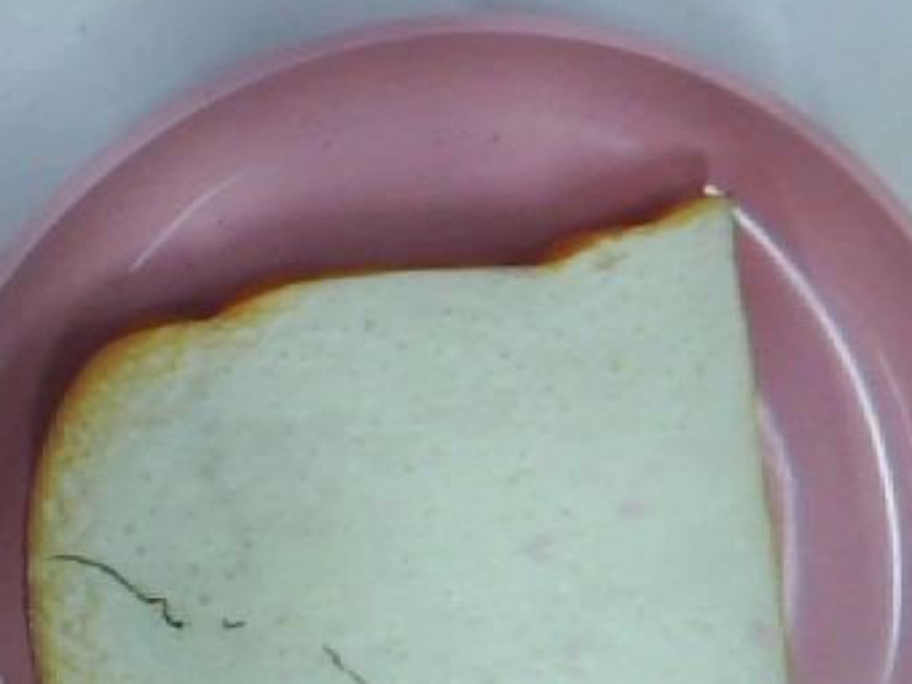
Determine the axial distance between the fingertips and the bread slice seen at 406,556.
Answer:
The bread slice seen at 406,556 lies ahead of the gripper tips, along the gripper axis, by 9.6 cm.
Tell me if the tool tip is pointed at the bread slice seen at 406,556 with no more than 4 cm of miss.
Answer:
No.
